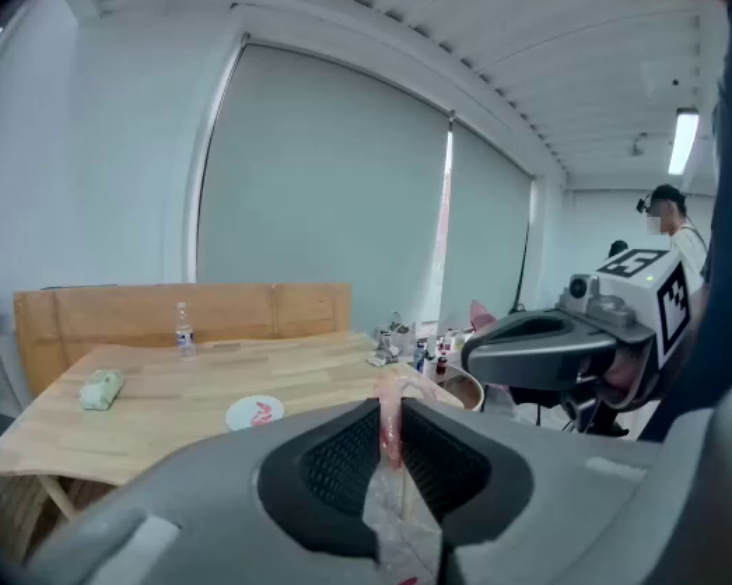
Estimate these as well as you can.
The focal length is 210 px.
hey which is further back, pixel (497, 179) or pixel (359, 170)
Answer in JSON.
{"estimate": "pixel (497, 179)"}
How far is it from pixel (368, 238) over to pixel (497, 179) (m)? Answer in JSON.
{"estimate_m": 1.88}
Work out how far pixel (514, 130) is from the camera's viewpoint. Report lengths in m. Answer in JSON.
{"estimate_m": 1.74}
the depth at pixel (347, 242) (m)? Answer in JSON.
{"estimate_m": 1.47}
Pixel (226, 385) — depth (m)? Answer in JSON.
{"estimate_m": 0.62}
